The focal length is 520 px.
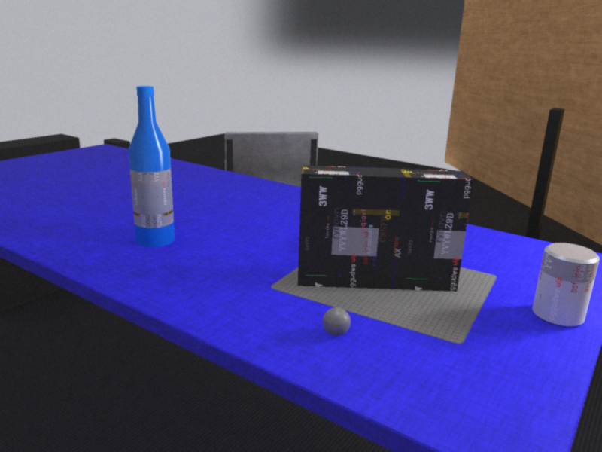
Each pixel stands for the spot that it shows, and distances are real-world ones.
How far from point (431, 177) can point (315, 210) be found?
7.43 inches

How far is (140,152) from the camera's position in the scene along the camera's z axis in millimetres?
957

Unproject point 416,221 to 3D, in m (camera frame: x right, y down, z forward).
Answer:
(0.186, -0.008, 0.836)

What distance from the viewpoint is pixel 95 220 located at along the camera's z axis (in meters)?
1.15

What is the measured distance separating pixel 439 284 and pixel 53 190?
101.6 centimetres

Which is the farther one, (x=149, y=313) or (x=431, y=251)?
(x=431, y=251)

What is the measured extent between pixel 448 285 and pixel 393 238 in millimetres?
129

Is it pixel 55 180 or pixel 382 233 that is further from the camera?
pixel 55 180

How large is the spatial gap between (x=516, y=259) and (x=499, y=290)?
161 mm

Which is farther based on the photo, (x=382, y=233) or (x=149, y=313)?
(x=382, y=233)

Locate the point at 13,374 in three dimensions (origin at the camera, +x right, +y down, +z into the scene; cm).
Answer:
(-110.5, 57.0, 199.8)

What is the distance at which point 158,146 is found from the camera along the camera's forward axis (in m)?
0.97

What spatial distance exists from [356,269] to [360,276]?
1.5cm

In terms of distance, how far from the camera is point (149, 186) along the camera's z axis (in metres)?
0.98

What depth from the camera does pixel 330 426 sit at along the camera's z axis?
5.871 ft

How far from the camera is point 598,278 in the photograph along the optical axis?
0.95 metres

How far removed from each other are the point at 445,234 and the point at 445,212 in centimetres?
3.7

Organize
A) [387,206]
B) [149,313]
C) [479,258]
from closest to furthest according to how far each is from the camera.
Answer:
[149,313], [387,206], [479,258]

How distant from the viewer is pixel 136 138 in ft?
3.16

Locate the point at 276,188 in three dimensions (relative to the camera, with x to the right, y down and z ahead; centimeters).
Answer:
(-6.8, -10.3, 143.9)

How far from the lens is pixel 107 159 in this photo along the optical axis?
1703 mm

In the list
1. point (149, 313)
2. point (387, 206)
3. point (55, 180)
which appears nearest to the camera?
point (149, 313)

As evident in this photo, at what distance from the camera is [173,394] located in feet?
6.30
